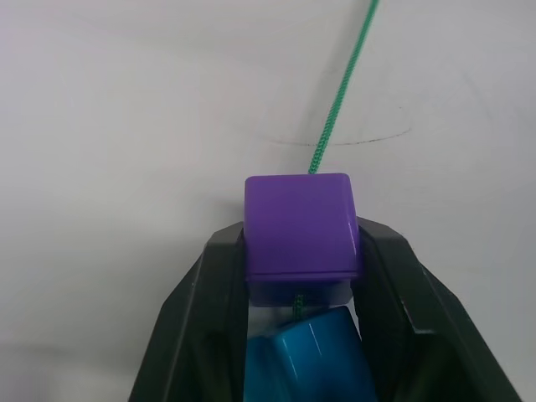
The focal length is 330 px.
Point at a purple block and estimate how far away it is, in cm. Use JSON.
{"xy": [301, 225], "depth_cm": 8.0}
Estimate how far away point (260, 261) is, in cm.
7.7
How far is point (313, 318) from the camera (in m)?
0.08
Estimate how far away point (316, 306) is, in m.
0.09
